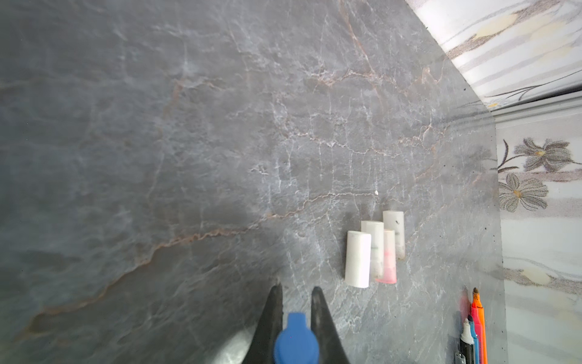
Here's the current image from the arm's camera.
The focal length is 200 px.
- How far is the blue cap from the end of the gripper fingers, in centimetres?
- 3.2 cm
